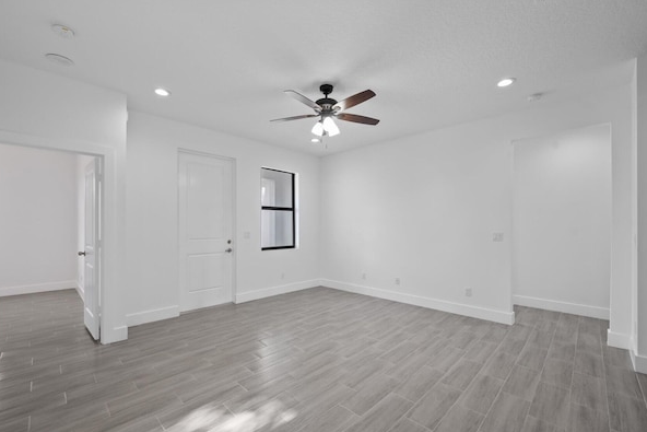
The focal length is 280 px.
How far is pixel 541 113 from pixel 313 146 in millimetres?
3492

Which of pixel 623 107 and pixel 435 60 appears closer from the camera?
pixel 435 60

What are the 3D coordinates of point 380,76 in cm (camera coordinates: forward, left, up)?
(290, -58, 141)

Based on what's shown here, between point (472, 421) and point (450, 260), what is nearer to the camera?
point (472, 421)

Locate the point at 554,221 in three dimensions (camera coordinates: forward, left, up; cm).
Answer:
(453, -366, -9)

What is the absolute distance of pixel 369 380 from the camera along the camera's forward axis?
2439mm

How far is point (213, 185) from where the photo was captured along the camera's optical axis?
186 inches

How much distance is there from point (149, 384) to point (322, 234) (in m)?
4.38

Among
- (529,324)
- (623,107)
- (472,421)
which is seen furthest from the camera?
(529,324)

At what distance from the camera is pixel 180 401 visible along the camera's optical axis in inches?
82.9

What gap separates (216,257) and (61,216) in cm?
391

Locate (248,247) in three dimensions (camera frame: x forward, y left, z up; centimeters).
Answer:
(507, 135, -57)

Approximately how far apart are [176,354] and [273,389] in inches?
50.1

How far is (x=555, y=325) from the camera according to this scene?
3.80 m

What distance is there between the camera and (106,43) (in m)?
2.37

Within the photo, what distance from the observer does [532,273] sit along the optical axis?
15.4 feet

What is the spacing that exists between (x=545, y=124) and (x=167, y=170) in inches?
201

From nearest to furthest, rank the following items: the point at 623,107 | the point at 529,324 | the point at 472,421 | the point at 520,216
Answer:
the point at 472,421
the point at 623,107
the point at 529,324
the point at 520,216

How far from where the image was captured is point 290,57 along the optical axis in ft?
8.40

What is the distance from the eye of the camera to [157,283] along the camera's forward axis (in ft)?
12.9

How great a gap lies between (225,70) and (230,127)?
174cm

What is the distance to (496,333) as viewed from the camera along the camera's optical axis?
353 cm

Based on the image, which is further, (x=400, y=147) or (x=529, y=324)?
(x=400, y=147)
